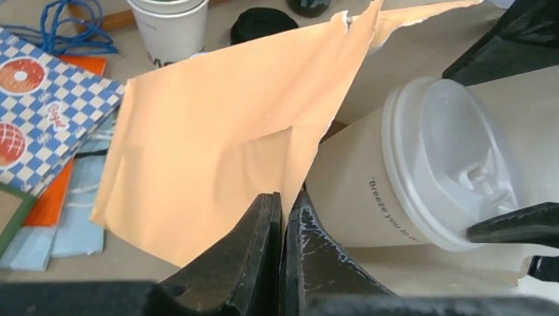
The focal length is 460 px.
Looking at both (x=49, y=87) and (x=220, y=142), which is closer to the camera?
(x=220, y=142)

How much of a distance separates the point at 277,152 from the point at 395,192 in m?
0.076

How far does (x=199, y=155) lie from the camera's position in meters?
0.200

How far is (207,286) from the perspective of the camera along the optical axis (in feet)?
0.252

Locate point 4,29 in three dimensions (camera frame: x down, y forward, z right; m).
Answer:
(-0.156, 0.557, -0.332)

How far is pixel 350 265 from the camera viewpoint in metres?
0.087

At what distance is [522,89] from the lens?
0.750ft

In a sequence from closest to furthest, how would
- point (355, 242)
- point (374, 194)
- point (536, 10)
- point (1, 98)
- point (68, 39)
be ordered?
point (536, 10) < point (374, 194) < point (355, 242) < point (1, 98) < point (68, 39)

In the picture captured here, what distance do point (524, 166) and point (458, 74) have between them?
0.195 ft

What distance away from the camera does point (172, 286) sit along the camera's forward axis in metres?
0.077

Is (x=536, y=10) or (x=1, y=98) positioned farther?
(x=1, y=98)

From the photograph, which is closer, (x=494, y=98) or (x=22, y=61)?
(x=494, y=98)

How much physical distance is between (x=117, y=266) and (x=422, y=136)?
0.330 meters

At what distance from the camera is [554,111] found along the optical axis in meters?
0.215

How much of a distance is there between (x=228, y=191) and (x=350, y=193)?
80 mm

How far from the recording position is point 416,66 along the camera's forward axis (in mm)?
244

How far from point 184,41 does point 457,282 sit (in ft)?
1.220

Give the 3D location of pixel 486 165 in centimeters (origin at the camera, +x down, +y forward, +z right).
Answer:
(0.4, 22.1, 10.3)

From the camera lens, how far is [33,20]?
576 mm

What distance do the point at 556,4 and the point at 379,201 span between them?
0.113 metres

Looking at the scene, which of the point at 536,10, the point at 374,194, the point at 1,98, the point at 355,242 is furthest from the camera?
the point at 1,98

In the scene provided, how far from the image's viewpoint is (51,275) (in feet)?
1.389

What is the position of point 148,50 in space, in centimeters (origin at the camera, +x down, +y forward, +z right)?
(-12.4, 52.2, -14.9)
